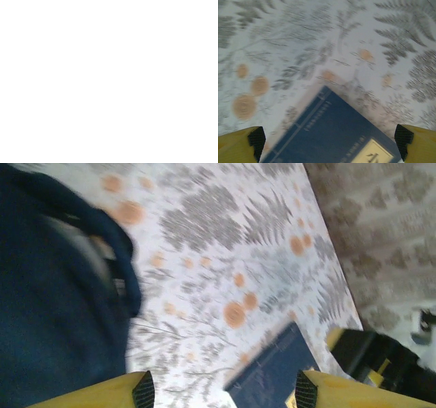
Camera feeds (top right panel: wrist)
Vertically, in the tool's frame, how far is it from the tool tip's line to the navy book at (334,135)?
6.3 cm down.
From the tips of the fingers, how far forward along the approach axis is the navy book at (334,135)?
5.5 cm.
